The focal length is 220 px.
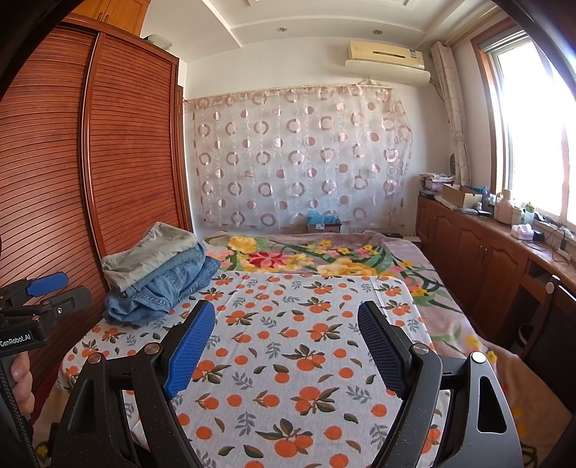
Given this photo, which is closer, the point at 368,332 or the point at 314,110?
the point at 368,332

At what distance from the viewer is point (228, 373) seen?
0.988 feet

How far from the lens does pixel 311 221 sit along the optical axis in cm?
214.3

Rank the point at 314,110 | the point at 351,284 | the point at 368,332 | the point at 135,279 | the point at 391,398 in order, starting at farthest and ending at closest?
the point at 314,110, the point at 351,284, the point at 135,279, the point at 391,398, the point at 368,332

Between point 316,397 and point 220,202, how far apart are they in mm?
2299

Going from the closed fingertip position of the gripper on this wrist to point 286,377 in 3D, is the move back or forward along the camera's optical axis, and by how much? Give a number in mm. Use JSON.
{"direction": "forward", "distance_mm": 165}

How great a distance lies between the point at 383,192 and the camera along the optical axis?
2015 millimetres

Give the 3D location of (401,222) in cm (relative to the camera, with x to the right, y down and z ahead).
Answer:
(115.4, -25.5, 208.5)

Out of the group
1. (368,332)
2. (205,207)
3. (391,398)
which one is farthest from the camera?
(205,207)

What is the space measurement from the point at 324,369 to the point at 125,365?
0.30m

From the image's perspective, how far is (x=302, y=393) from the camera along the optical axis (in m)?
0.27

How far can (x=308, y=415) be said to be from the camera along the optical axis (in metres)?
0.23

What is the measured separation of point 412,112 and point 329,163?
3.427 feet

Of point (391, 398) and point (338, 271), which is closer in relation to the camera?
point (391, 398)

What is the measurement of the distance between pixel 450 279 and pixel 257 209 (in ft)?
6.26

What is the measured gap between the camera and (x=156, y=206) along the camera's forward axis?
3.693 feet

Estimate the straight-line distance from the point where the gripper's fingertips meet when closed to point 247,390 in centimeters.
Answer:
22.9

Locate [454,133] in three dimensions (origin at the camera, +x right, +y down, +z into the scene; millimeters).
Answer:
(1523, -1037, 1441)

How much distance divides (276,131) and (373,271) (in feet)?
5.31

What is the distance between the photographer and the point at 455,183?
1.59 metres

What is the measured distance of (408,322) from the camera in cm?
38.1

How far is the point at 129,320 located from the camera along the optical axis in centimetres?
34.2

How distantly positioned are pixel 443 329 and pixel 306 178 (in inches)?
70.96

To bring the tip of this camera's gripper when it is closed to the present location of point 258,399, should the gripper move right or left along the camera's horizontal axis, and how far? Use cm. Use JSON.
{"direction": "left", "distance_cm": 4.1}

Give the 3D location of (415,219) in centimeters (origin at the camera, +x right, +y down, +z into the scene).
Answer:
(132.4, -28.6, 206.1)

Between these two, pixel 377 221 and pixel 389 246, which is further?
pixel 377 221

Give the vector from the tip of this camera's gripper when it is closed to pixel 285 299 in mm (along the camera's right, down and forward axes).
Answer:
(-5, 77, 358)
